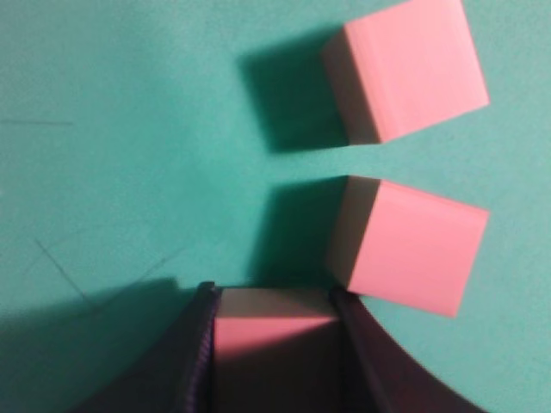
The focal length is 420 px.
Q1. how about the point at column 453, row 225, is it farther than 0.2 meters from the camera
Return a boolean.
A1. false

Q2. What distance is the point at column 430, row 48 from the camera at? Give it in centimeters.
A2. approx. 10.5 centimeters

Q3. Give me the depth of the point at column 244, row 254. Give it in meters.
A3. approx. 0.134 meters

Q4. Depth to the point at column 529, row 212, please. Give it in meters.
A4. approx. 0.143 meters

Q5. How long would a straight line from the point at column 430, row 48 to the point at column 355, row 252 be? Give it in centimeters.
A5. approx. 5.4 centimeters

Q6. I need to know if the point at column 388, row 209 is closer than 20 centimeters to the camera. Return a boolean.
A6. true

